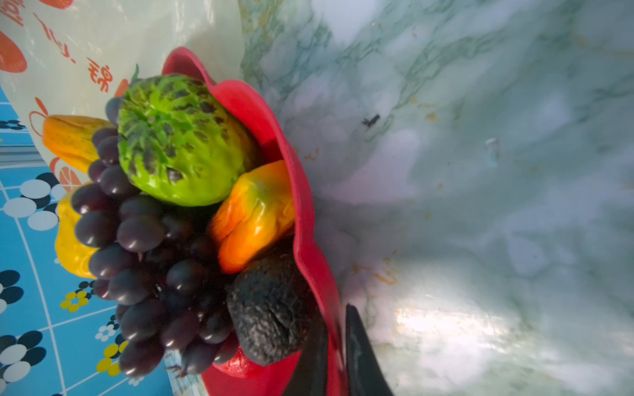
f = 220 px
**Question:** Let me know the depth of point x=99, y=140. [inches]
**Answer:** 4.9 inches.

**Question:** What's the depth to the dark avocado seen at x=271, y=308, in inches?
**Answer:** 3.7 inches.

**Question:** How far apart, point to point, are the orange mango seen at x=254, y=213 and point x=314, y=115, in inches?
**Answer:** 2.6 inches.

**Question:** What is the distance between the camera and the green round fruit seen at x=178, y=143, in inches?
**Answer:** 4.0 inches.

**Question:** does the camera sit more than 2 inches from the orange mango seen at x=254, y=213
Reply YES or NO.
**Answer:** YES.

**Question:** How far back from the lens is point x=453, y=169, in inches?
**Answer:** 3.6 inches.

